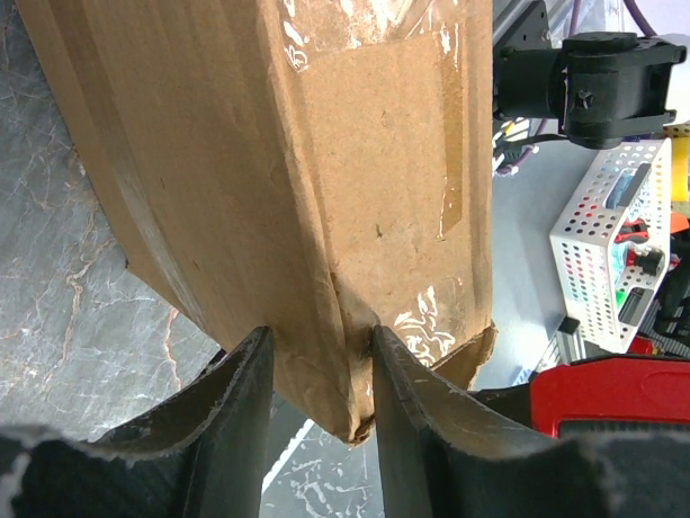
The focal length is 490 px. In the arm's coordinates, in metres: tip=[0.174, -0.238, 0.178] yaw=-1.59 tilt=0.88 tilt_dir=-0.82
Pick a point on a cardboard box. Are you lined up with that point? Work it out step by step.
Cardboard box: pixel (280, 121)
Where the gripper would land if lowered vertically: (320, 332)
Error right in the picture ≈ -0.022 m
Error up in the picture ≈ 0.062 m
Picture right, in the arm's axes = (cos(yaw), sin(yaw)) = (cos(-1.59), sin(-1.59)) = (-0.019, -1.000)
Picture up, in the arm's axes = (-sin(yaw), cos(yaw)) = (1.000, -0.019)
Move = error right × picture right + error up × picture up = -0.022 × (-0.019, -1.000) + 0.062 × (1.000, -0.019) = (0.062, 0.021) m
Target = tip + move = (0.174, -0.238) + (0.062, 0.021) = (0.236, -0.217) m
Length of the move = √(0.062² + 0.021²) = 0.065 m
Lined up (within 0.02 m)? 0.065 ≥ 0.02, so no
